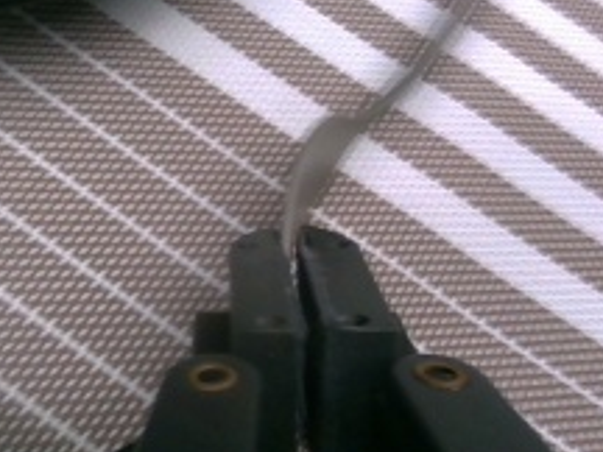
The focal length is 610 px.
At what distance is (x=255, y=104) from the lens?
0.134 metres

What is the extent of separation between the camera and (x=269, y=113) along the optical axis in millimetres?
134

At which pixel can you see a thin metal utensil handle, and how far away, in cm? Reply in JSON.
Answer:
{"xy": [434, 51], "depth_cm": 15.2}

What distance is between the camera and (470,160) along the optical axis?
0.471 feet

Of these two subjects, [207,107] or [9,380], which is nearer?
[9,380]

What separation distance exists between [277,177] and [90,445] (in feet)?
0.211

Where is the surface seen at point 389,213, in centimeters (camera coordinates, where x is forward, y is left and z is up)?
(13.3, -1.8, 0.3)

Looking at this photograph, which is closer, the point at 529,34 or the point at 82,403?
the point at 82,403

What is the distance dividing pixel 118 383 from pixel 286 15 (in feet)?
0.301

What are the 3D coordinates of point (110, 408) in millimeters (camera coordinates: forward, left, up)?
(104, 34, -33)

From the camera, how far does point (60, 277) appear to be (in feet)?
0.359

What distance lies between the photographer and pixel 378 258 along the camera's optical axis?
5.08 inches

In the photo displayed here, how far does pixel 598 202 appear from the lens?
14.9 cm

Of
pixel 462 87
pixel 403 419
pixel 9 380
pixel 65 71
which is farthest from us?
pixel 462 87

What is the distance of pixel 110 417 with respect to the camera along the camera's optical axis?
4.08 inches

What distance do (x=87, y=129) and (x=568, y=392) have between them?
11.2 cm

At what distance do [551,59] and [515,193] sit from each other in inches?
1.61

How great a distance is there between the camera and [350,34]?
5.81 inches
